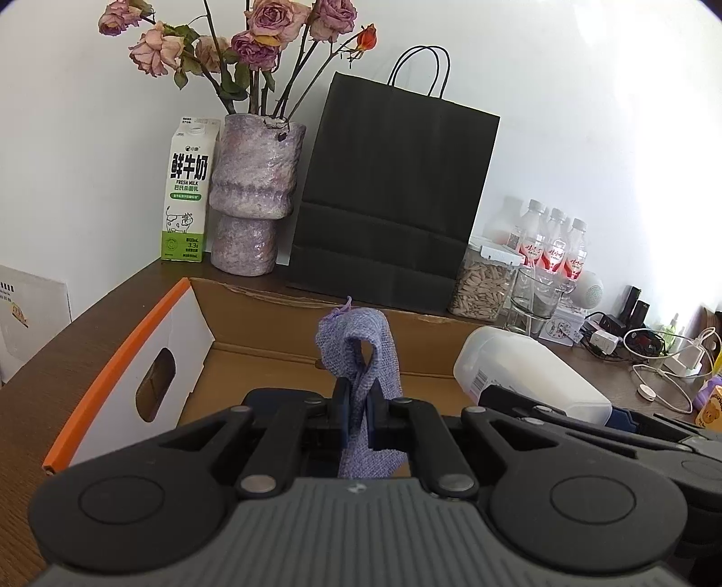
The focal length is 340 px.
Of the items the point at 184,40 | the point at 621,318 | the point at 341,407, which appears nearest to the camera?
the point at 341,407

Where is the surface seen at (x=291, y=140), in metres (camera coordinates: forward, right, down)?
(0.435, -0.095, -0.230)

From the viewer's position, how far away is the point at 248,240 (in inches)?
18.92

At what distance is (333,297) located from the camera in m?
0.506

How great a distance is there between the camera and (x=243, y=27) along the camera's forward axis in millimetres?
422

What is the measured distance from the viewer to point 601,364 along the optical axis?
494 millimetres

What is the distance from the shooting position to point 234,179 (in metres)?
0.426

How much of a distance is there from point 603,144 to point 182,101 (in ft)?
2.784

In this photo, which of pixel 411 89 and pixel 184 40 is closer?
pixel 184 40

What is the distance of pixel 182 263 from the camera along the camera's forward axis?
49.4cm

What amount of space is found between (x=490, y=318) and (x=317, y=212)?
336mm

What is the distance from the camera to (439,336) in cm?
33.7

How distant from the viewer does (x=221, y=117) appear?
492mm

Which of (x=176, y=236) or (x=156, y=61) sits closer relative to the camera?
(x=156, y=61)

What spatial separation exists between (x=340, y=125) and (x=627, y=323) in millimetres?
816

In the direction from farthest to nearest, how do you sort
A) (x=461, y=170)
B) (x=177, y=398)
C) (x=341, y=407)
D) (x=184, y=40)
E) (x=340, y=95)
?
(x=461, y=170) > (x=340, y=95) > (x=184, y=40) > (x=177, y=398) > (x=341, y=407)

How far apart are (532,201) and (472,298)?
226 millimetres

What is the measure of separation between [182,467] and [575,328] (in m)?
0.642

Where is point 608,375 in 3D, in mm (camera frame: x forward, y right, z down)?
(458, 435, 128)

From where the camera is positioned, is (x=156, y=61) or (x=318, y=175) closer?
(x=156, y=61)

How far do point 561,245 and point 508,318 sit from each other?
0.681ft

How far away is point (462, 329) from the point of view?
339mm

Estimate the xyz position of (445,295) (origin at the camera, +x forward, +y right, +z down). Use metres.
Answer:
(0.516, 0.136, -0.009)
